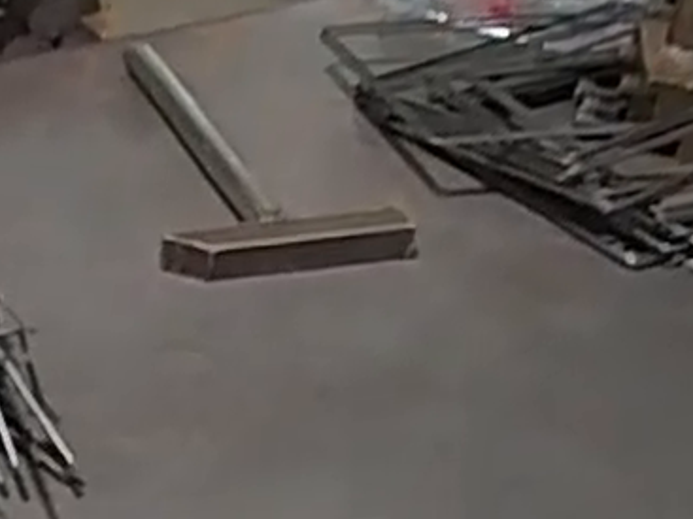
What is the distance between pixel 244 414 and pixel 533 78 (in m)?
0.36

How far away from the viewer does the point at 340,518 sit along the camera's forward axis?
22.15 inches

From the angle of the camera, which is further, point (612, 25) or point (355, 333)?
point (612, 25)

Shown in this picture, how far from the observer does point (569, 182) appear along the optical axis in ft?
2.48

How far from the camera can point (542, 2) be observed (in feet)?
3.32

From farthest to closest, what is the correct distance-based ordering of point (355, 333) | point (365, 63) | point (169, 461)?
point (365, 63) > point (355, 333) > point (169, 461)

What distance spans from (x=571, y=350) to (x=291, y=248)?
139mm

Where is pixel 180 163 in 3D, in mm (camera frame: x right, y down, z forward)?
(-87, -50, 757)

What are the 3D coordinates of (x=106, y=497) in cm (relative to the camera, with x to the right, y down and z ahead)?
(-9.4, 9.3, 57.0)

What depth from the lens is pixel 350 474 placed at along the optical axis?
1.922ft

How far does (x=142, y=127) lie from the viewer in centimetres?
81.0

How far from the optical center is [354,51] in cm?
89.4

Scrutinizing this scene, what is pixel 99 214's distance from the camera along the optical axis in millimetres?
720

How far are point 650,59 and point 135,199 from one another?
31.1 cm

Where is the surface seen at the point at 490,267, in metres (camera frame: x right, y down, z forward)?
(0.071, 0.004, 0.731)

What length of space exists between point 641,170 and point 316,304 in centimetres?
20.8

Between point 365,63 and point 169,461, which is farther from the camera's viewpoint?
point 365,63

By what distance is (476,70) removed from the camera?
0.90 m

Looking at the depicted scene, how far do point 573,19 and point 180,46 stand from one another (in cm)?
26.3

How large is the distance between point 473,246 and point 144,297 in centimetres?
17.3

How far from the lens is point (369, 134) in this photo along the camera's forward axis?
2.760ft

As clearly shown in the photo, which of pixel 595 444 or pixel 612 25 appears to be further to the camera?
pixel 612 25

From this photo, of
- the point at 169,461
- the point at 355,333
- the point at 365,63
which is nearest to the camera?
the point at 169,461
